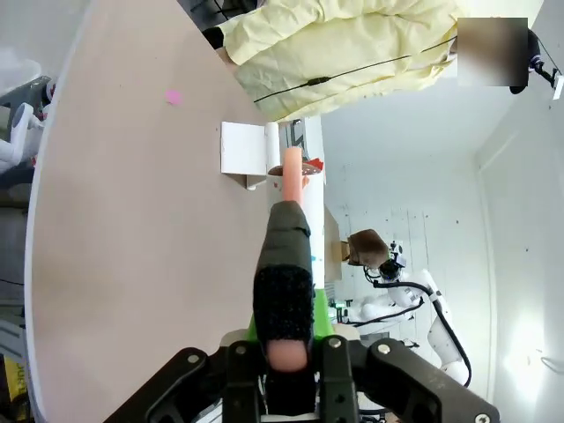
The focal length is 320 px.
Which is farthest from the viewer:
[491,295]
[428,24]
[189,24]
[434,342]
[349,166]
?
[349,166]

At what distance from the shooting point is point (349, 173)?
172.23 inches

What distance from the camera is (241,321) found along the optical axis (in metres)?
0.580

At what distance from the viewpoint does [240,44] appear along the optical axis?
70.4 cm

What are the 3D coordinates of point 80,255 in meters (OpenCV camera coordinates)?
(-0.190, 0.025, 0.249)

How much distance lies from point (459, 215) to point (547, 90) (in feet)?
7.154

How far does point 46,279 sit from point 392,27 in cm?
85.3

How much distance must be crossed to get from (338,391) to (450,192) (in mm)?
4448

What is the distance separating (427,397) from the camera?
0.080 meters

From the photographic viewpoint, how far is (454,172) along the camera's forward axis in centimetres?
393.4

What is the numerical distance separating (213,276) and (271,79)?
0.590 meters

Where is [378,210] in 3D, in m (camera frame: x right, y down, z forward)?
(1.220, -0.241, 4.171)

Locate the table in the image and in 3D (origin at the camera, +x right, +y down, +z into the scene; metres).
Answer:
(115,248), at (-0.178, 0.021, 0.294)

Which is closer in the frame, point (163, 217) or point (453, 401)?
point (453, 401)

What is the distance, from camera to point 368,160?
4309 mm

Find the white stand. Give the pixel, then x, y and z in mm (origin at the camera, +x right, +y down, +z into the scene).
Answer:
[242, 158], at (-83, -128, 568)

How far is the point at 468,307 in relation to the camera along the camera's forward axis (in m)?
3.582

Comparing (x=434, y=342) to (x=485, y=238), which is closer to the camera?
(x=434, y=342)

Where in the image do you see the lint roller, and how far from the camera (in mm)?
(284, 264), 97 mm

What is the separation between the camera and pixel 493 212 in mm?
3445
